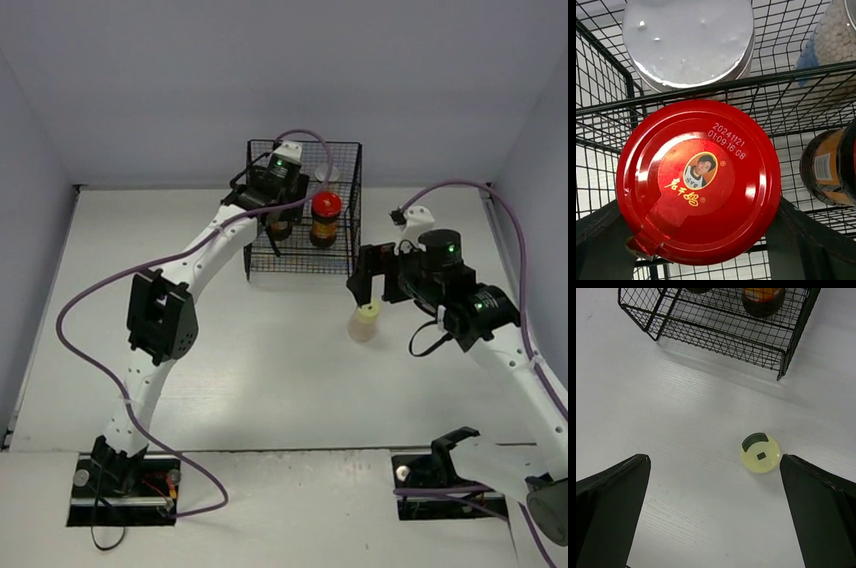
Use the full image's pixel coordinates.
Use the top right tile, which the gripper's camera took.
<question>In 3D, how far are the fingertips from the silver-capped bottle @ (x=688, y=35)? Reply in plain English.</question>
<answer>Looks like 79 millimetres.</answer>
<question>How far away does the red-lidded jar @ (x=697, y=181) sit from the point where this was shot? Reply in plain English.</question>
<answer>The red-lidded jar @ (x=697, y=181) sits about 105 millimetres away.</answer>
